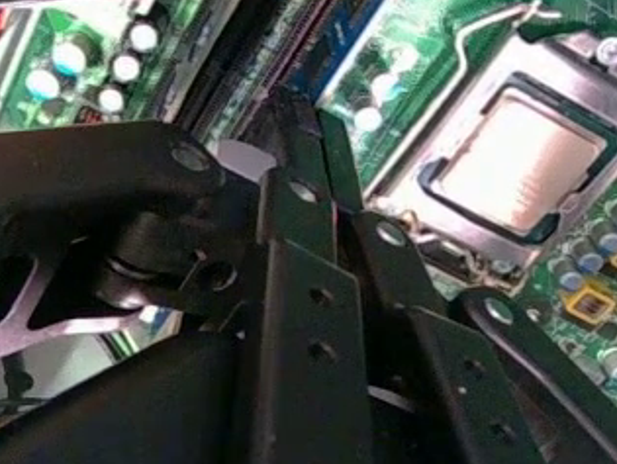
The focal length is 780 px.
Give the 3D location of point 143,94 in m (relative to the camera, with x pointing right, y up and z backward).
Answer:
(-0.039, 0.032, -0.178)

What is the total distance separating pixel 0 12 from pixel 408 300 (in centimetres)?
12.5

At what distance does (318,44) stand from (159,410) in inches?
4.72

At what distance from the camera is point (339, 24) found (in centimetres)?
17.6

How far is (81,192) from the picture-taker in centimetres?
9.7

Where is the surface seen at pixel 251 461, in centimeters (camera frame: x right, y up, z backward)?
(-0.5, -2.0, -7.0)

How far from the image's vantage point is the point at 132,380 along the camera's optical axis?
7.9cm

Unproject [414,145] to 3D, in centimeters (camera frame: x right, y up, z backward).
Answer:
(2.6, 2.1, -19.3)

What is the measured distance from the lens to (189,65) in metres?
0.159

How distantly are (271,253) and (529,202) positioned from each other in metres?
0.116

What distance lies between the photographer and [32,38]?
177mm

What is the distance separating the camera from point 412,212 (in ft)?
0.665

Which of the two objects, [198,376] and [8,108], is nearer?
[198,376]

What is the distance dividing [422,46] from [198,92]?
5.3 cm

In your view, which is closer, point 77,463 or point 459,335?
point 77,463

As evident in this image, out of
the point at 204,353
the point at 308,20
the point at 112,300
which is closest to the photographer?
the point at 204,353

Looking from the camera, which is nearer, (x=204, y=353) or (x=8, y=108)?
(x=204, y=353)

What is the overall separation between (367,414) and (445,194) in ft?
0.405

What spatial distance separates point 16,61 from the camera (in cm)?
18.7

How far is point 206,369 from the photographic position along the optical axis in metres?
0.086

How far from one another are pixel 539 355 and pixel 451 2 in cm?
8.9

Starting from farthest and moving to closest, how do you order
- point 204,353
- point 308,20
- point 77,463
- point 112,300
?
point 308,20, point 112,300, point 204,353, point 77,463

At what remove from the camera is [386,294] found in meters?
0.117
